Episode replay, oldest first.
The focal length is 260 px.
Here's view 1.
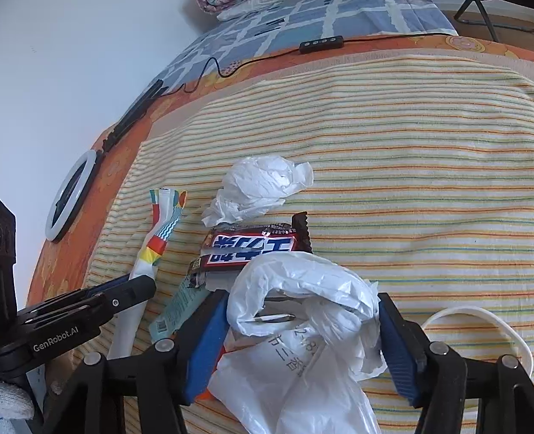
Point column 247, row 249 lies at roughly 16.2 cm from the camera.
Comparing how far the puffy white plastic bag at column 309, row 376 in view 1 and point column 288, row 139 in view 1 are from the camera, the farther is point column 288, row 139 in view 1.
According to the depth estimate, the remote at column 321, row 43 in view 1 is 32.8 cm from the camera.
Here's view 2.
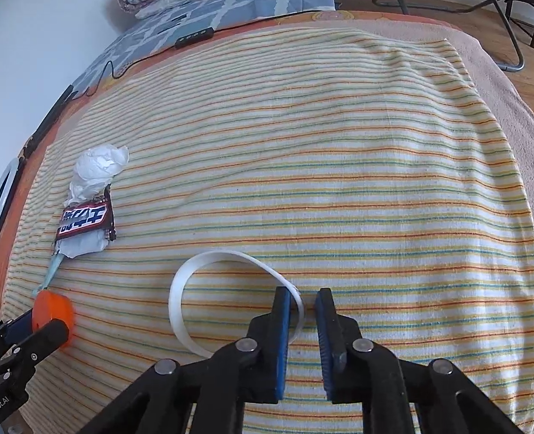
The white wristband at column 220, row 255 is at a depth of 14.4 cm.
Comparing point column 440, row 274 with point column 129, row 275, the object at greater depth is point column 129, row 275.
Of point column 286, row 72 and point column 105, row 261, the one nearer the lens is point column 105, row 261.
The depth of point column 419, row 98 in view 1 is 18.3 cm.
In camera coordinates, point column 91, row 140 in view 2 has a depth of 26.4 cm.
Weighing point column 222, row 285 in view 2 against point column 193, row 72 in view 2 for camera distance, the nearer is point column 222, row 285 in view 2.
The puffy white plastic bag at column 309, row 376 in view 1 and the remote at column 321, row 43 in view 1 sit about 40.9 cm from each other.
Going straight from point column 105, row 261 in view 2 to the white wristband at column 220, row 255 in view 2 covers 10.4 cm.
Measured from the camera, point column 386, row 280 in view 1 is 13.3 cm away.
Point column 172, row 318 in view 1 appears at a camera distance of 16.9 cm.
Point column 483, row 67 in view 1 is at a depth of 16.6 cm.
